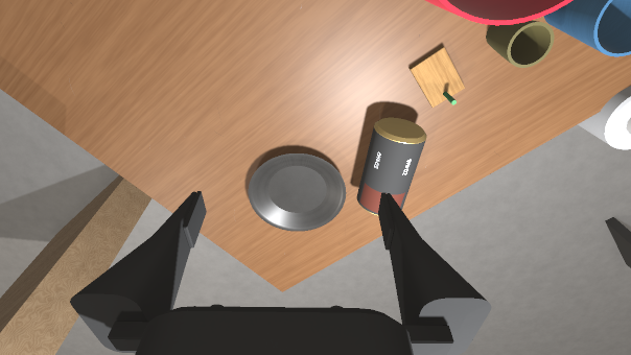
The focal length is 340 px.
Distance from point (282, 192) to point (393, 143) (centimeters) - 19.1cm
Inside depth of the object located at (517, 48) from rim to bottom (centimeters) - 5.6cm
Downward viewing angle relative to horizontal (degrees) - 56°
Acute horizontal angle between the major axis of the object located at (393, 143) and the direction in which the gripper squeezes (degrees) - 83°
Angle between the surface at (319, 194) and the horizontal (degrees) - 1°
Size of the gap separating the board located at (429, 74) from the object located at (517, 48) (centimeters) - 4.3cm
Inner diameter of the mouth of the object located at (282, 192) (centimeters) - 13.6cm
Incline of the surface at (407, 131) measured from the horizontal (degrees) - 90°
